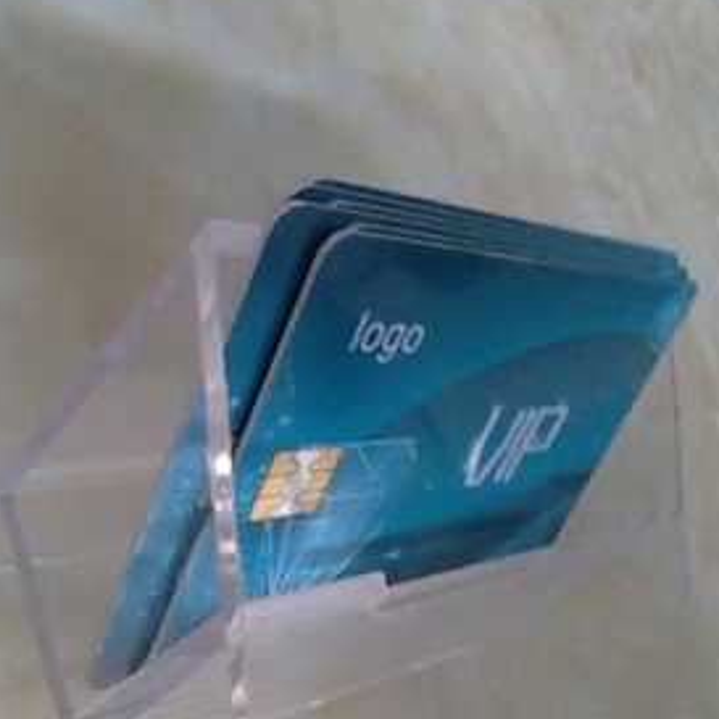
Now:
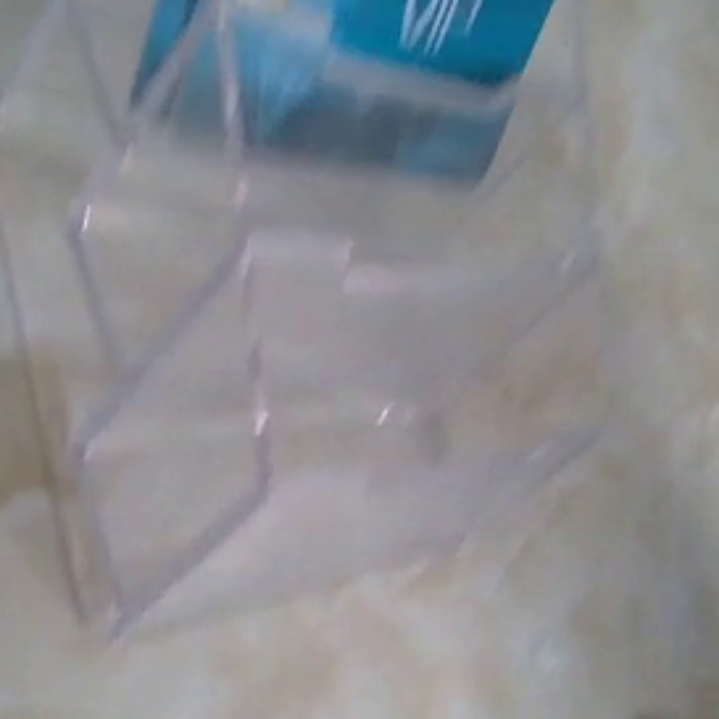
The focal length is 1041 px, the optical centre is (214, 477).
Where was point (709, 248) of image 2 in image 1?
out of view
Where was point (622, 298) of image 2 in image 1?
out of view
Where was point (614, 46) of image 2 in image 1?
out of view
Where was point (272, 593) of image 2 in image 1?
out of view
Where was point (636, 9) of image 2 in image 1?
out of view
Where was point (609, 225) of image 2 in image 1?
out of view
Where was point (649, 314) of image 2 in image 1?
out of view
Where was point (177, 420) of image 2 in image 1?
out of view
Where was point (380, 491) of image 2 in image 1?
out of view
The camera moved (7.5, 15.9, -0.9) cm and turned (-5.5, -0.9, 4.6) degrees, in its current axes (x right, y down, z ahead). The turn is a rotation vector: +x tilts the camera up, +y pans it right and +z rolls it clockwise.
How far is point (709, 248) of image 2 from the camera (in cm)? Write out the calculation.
In image 1: out of view, so can't triangulate
Estimated depth ≈ 38.7 cm
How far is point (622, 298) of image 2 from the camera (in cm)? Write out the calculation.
In image 1: out of view, so can't triangulate
Estimated depth ≈ 33.0 cm
